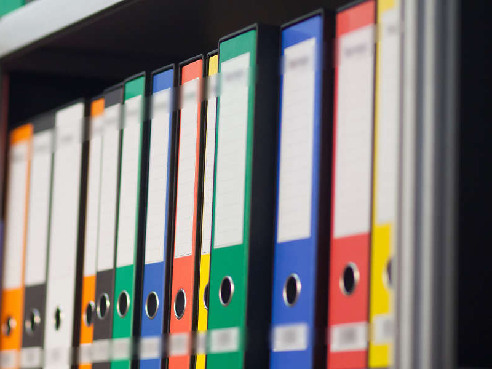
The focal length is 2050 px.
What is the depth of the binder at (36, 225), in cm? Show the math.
Edge pixels: (44, 114), (31, 368)
Real size ≈ 27.3 cm
Apparent size = sqrt((44 - 31)^2 + (368 - 114)^2) = 254 px
Distance = focal length * real size / apparent size = 2050 * 27.3 / 254 = 220.3 cm
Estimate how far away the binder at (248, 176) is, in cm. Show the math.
Edge pixels: (250, 25), (237, 368)
Real size ≈ 31.6 cm
Apparent size = sqrt((250 - 237)^2 + (368 - 25)^2) = 343 px
Distance = focal length * real size / apparent size = 2050 * 31.6 / 343 = 188.9 cm
